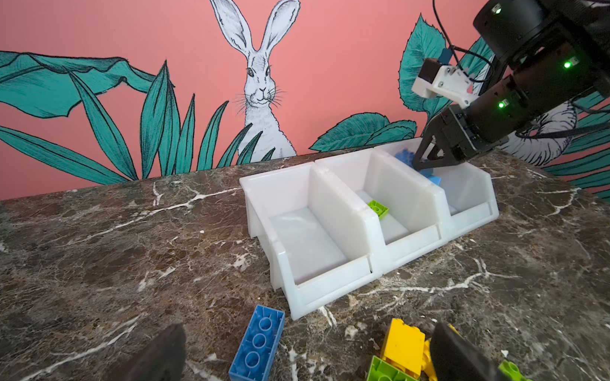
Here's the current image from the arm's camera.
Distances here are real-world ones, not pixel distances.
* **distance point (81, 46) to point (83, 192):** 21.7 cm
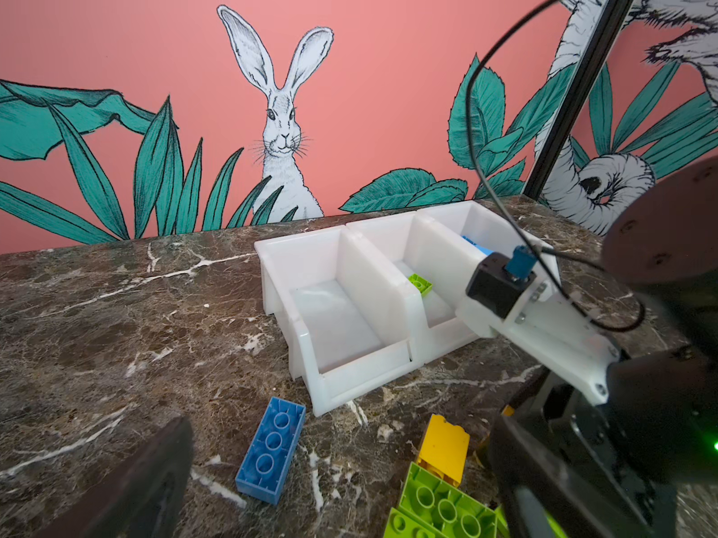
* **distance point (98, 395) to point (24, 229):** 32.1 cm
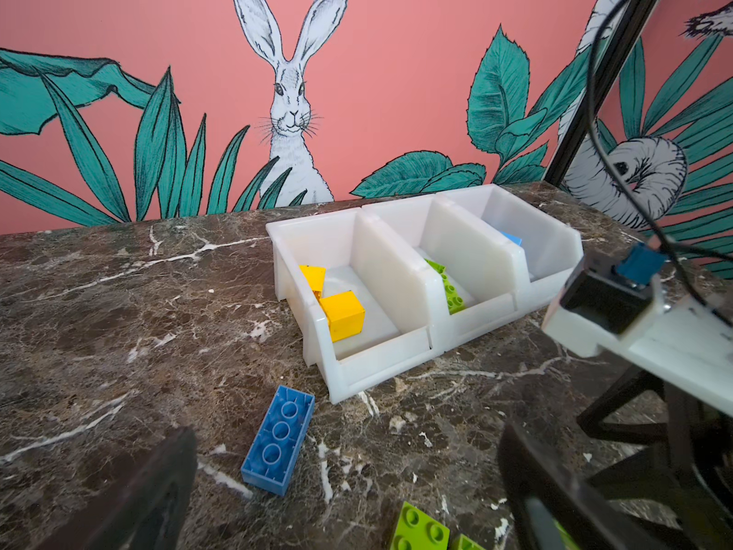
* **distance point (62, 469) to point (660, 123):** 97.9 cm
